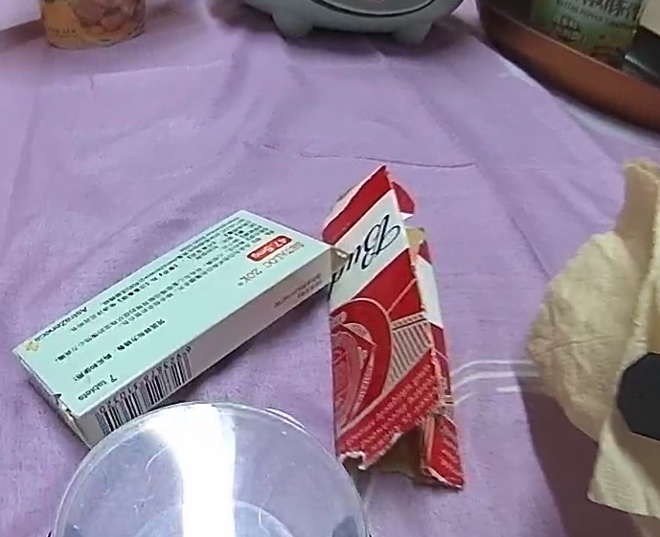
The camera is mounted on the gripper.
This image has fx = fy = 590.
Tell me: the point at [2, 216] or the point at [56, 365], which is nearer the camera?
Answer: The point at [56, 365]
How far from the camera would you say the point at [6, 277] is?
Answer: 20.3 centimeters
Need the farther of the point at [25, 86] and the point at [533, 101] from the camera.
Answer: The point at [533, 101]
